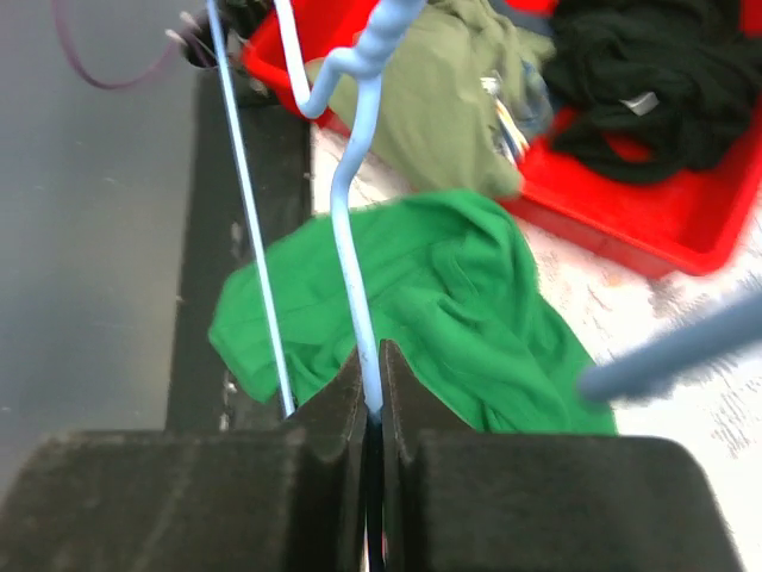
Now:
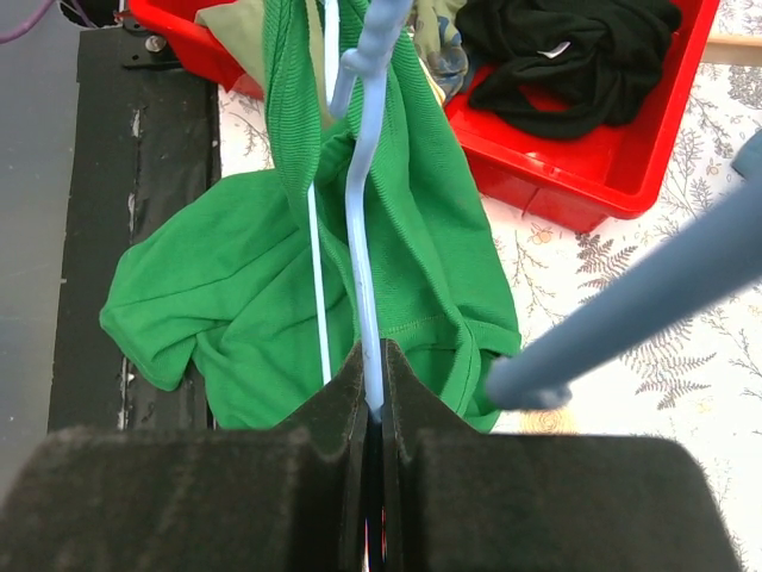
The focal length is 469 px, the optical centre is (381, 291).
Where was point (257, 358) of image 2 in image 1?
hidden
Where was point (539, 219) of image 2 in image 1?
[611, 263]
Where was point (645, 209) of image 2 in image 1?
[717, 267]
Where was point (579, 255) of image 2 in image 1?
[648, 300]
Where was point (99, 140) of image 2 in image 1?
[209, 171]
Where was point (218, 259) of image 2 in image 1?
[309, 287]
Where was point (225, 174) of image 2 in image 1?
[317, 208]
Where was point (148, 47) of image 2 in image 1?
[252, 86]
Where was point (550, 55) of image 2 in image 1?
[632, 104]
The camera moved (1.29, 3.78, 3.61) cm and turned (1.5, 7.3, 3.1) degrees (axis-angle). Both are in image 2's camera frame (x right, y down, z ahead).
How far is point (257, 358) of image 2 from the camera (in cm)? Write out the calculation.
Match in image 1: hidden, so can't triangulate
Depth ≈ 32.7 cm
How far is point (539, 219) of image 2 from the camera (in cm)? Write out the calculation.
Match in image 1: (611, 263)
Lens distortion: small
Corrected for the turn = (611, 263) rotated by (-1.5, -7.3, -3.1) degrees = (539, 266)
Parallax in y = 266 - 219 = 47 px
Pixels from centre = 266 - 291 = -25 px
Depth = (focal length · move down - pixels from centre · move ahead) / parallax = (469 · 3.78 - (-25) · 3.61) / 47 = (1772.82 - (-90.25)) / 47 = 1863.07 / 47 = 39.6 cm
